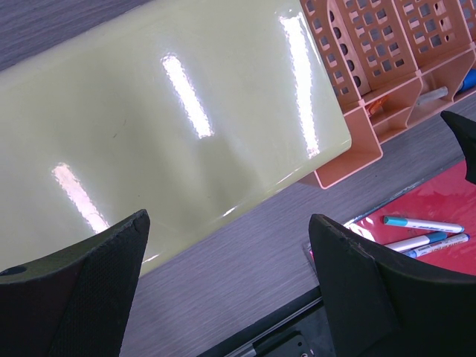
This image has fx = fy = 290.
Which is closer to the gripper's jaws: the red notebook @ (445,198), or the marker @ (390,221)? the marker
